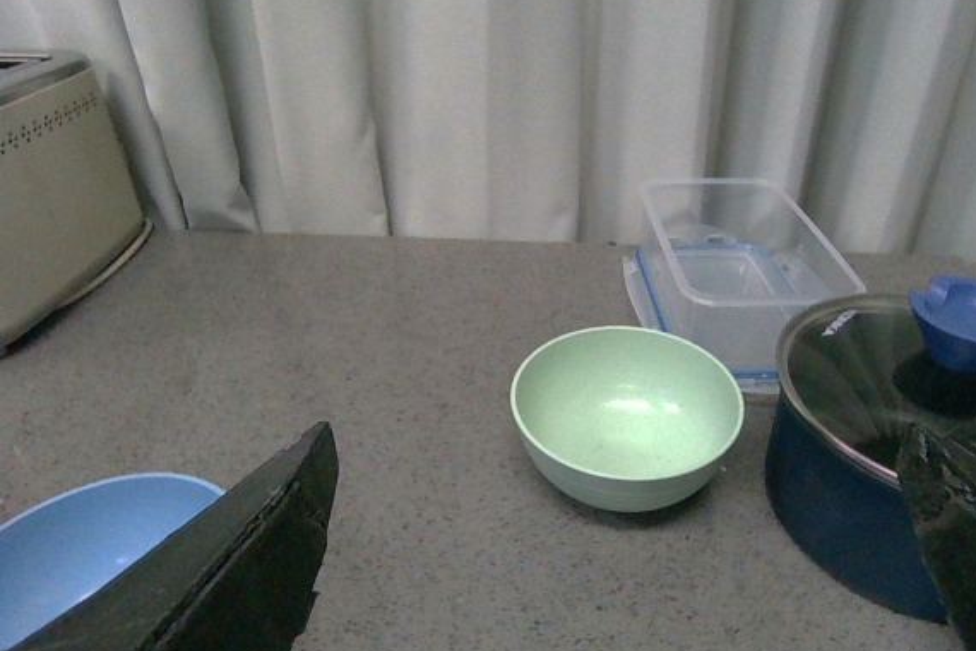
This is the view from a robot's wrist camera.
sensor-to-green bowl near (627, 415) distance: 449 mm.
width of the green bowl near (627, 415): 131 mm.
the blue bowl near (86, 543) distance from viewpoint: 341 mm.
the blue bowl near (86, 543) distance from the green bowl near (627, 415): 308 mm.
